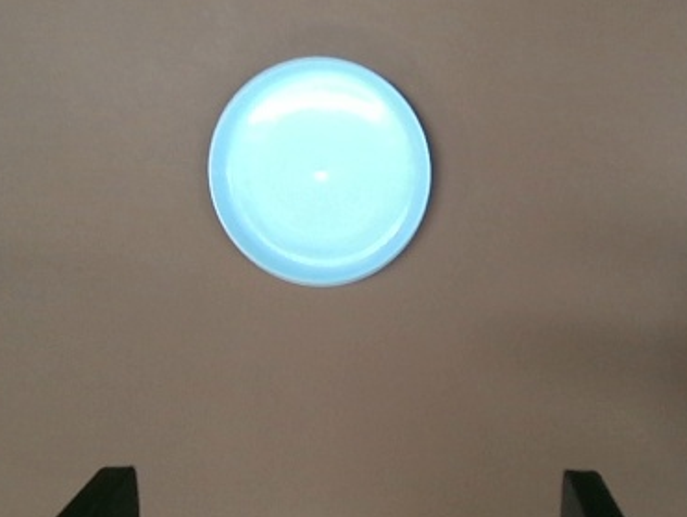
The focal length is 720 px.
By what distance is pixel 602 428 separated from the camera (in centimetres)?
60.3

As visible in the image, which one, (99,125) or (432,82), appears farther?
(99,125)

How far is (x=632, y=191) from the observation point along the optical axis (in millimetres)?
569

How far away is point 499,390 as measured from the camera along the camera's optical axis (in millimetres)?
613

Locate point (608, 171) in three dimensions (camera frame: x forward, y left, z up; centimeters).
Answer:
(57.0, -21.6, 7.1)

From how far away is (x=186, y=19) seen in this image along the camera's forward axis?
607 millimetres

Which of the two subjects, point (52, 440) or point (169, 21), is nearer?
point (169, 21)

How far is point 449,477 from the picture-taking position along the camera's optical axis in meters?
0.632

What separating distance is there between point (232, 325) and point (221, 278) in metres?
0.042

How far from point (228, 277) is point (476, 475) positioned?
27.8cm

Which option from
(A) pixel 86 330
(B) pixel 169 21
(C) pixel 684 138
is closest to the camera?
(C) pixel 684 138

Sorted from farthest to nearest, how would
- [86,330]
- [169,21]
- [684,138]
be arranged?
[86,330]
[169,21]
[684,138]

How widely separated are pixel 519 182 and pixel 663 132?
12.2cm

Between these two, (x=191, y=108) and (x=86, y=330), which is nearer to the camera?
(x=191, y=108)

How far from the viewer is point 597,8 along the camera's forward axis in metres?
0.552

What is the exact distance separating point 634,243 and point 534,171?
0.334 ft

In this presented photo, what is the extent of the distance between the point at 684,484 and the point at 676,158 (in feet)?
0.915

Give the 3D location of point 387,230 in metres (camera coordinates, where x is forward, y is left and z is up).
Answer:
(0.598, -0.038, 0.023)

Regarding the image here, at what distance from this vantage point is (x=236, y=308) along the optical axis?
25.15 inches

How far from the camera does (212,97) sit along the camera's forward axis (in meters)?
0.614

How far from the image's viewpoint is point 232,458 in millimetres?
661

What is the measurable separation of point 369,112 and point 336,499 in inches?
13.52

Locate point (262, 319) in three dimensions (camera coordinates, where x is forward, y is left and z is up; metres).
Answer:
(0.637, 0.070, -0.053)
